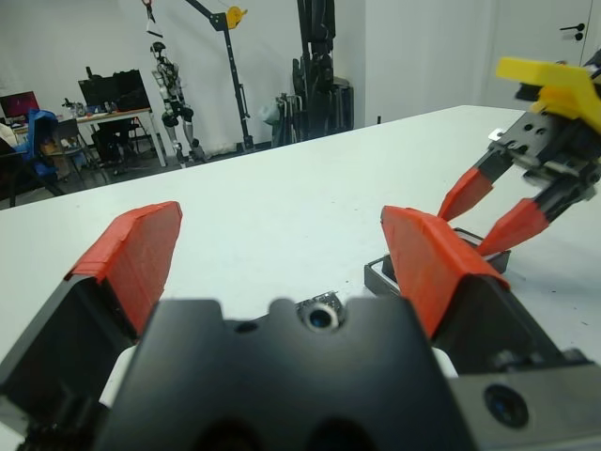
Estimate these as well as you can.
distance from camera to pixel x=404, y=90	6.6 feet
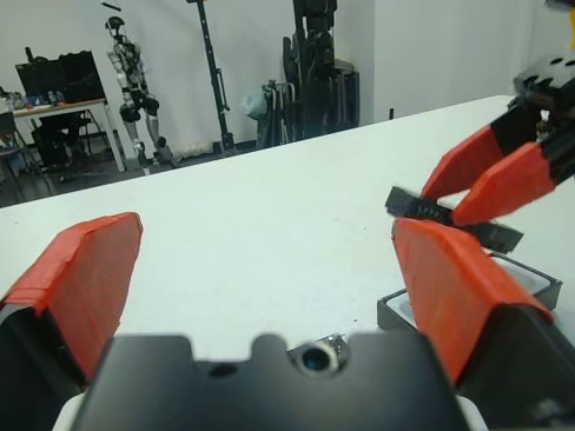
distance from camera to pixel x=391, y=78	7.1 feet
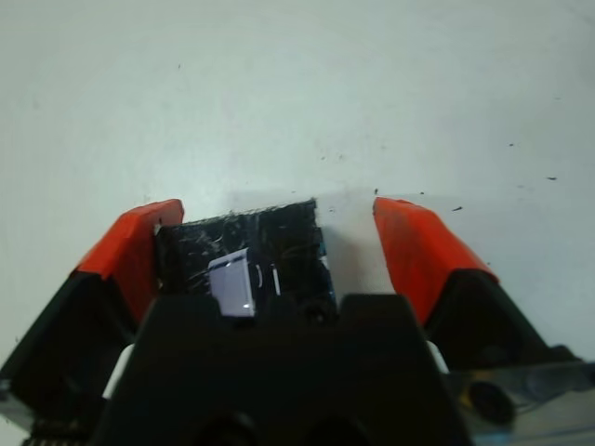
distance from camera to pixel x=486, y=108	0.4 feet
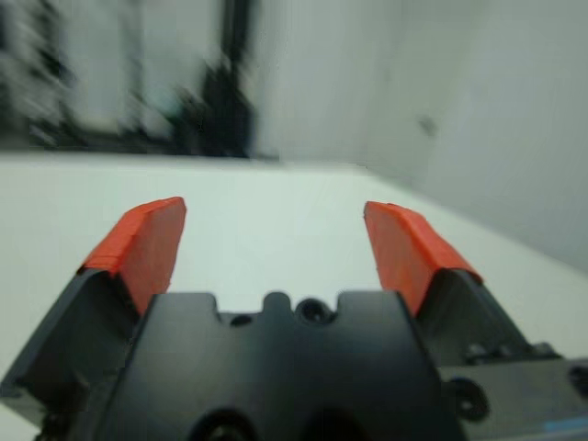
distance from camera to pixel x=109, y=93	6.7 feet
